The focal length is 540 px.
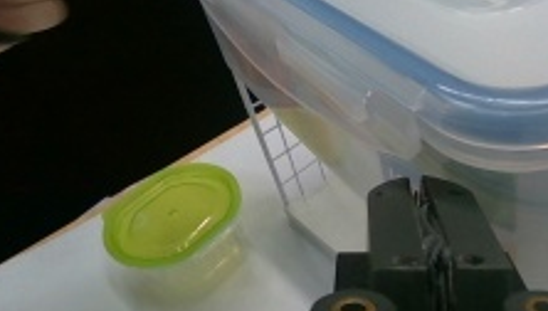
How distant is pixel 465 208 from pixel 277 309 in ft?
1.029

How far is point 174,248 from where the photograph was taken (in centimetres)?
38.9

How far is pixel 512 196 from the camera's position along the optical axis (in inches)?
4.61

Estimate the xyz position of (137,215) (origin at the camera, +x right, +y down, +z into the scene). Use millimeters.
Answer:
(-101, 46, 427)

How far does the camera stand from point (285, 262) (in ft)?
1.388

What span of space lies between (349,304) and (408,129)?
5.3cm

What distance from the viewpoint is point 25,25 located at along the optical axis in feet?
0.937

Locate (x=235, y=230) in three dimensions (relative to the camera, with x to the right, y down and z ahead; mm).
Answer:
(-30, 64, 461)

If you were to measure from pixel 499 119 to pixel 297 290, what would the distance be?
0.329 meters

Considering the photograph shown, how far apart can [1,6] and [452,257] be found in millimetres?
264

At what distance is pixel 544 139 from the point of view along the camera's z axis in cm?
8.7

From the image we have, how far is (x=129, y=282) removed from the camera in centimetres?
45.9

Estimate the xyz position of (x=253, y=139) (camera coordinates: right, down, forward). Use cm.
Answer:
(-1.9, -1.6, 56.3)

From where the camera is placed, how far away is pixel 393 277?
7.8cm

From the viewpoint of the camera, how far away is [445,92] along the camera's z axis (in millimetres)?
94

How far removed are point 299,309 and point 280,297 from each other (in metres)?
0.020

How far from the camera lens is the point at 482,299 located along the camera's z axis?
0.074 meters

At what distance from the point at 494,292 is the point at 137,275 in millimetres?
422
